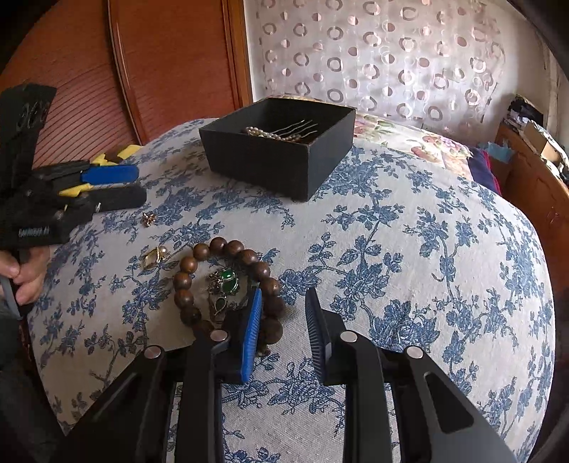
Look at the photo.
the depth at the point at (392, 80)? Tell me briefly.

Approximately 52.1 inches.

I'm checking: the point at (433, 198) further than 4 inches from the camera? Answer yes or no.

Yes.

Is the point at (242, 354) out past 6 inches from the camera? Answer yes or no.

No.

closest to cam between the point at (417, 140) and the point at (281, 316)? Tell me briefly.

I'd say the point at (281, 316).

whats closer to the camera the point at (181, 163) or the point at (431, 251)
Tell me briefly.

It looks like the point at (431, 251) is nearer.

